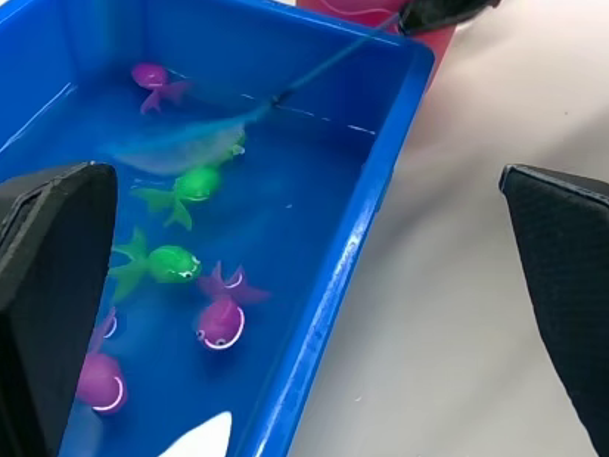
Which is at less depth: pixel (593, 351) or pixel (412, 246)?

pixel (593, 351)

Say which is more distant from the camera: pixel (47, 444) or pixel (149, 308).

pixel (149, 308)

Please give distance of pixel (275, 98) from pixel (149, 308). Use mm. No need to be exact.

125

